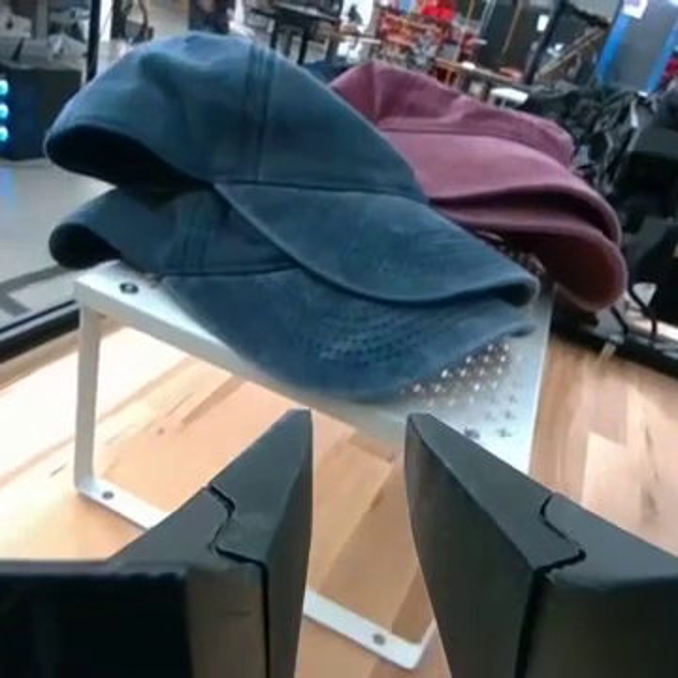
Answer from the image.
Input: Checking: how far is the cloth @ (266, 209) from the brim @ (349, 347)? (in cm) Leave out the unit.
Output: 9.0
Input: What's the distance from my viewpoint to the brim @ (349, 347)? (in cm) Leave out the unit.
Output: 26.7
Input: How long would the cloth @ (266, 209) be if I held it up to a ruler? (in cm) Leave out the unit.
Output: 24.3
